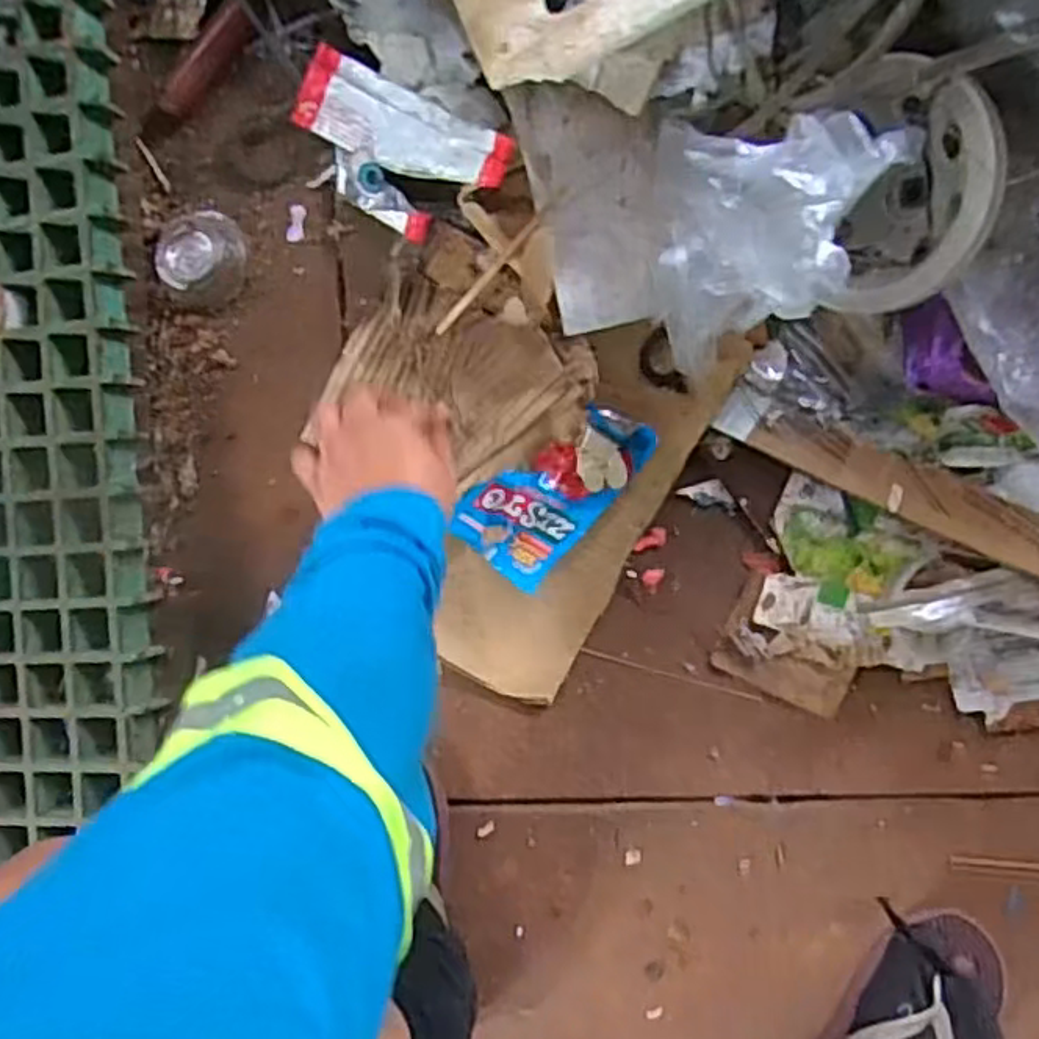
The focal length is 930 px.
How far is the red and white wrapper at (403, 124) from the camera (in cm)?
64.1
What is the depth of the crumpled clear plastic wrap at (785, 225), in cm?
53.6
